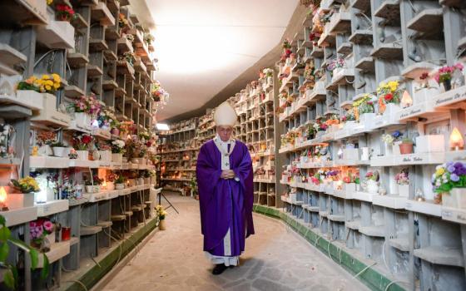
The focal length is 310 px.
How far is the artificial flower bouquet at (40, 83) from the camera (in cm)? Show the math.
Edge pixels: (17, 84), (63, 84)
Real size ≈ 36.0 cm
Size in the image = 63 - 17 = 46 px
Depth = focal length * real size / size in the image = 310 * 36.0 / 46 = 242.6 cm
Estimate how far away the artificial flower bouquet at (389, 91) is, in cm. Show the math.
Edge pixels: (388, 80), (388, 103)
Real size ≈ 20.4 cm
Size in the image = 103 - 80 = 23 px
Depth = focal length * real size / size in the image = 310 * 20.4 / 23 = 275.0 cm
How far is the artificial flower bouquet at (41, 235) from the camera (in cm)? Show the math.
Edge pixels: (42, 218), (42, 252)
Real size ≈ 27.8 cm
Size in the image = 252 - 218 = 34 px
Depth = focal length * real size / size in the image = 310 * 27.8 / 34 = 253.5 cm
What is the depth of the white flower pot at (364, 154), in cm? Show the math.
Edge pixels: (365, 146), (365, 160)
Real size ≈ 15.4 cm
Size in the image = 160 - 146 = 14 px
Depth = focal length * real size / size in the image = 310 * 15.4 / 14 = 341.0 cm
